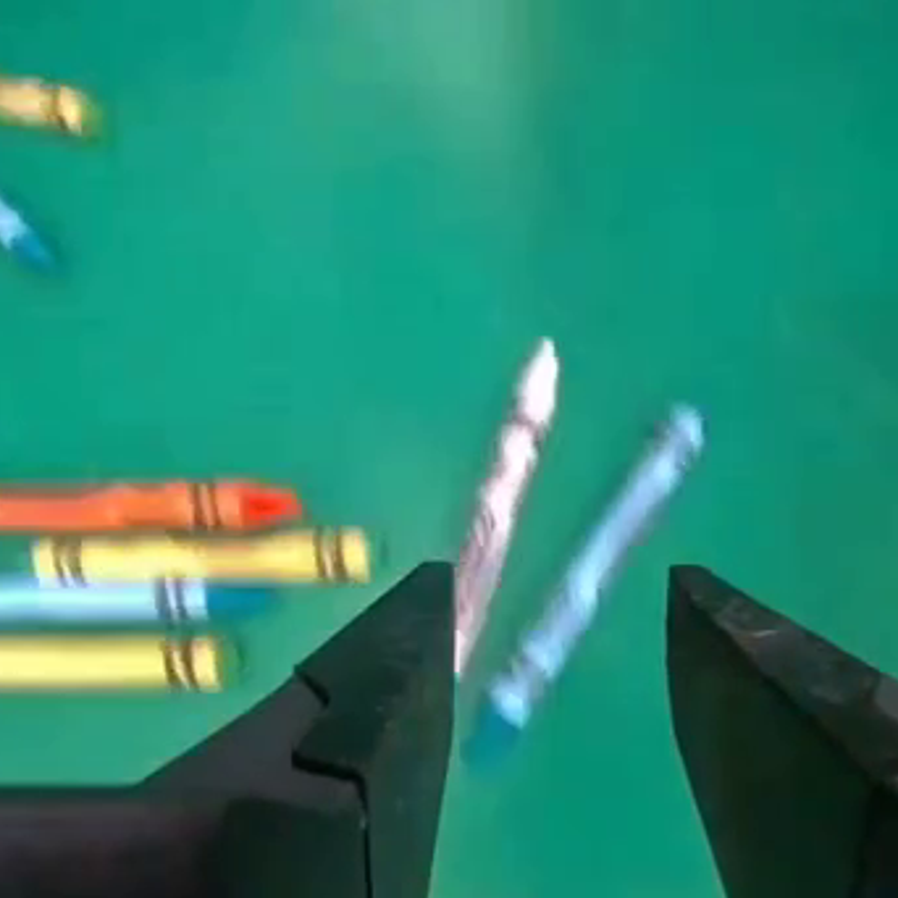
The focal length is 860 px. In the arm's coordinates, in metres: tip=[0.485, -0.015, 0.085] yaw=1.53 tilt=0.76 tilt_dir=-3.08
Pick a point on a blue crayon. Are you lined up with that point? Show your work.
Blue crayon: at (578, 571)
Spot straight below the gripper: (586, 699)
Gap right in the image ≈ 0.000 m
Gap up in the image ≈ 0.026 m
Image right, in the arm's axes = (cos(yaw), sin(yaw)) = (cos(1.53), sin(1.53)) = (0.041, 0.999)
Image up, in the arm's axes = (-sin(yaw), cos(yaw)) = (-0.999, 0.041)
Move = gap right × image right + gap up × image up = 0.000 × (0.041, 0.999) + 0.026 × (-0.999, 0.041) = (-0.026, 0.001) m
New position = tip + move = (0.485, -0.015) + (-0.026, 0.001) = (0.459, -0.014) m
Distance to move = √((-0.026)² + 0.001²) = 0.026 m
Lined up (within 0.02 m)? 0.026 ≥ 0.02, so no
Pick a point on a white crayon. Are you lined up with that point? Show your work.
White crayon: at (502, 505)
Spot straight below the gripper: (586, 699)
Gap right in the image ≈ -0.017 m
Gap up in the image ≈ 0.041 m
Image right, in the arm's axes = (cos(yaw), sin(yaw)) = (cos(1.53), sin(1.53)) = (0.041, 0.999)
Image up, in the arm's axes = (-sin(yaw), cos(yaw)) = (-0.999, 0.041)
Move = gap right × image right + gap up × image up = -0.017 × (0.041, 0.999) + 0.041 × (-0.999, 0.041) = (-0.042, -0.015) m
New position = tip + move = (0.485, -0.015) + (-0.042, -0.015) = (0.443, -0.030) m
Distance to move = √((-0.042)² + (-0.015)²) = 0.045 m
Lined up (within 0.02 m)? 0.045 ≥ 0.02, so no
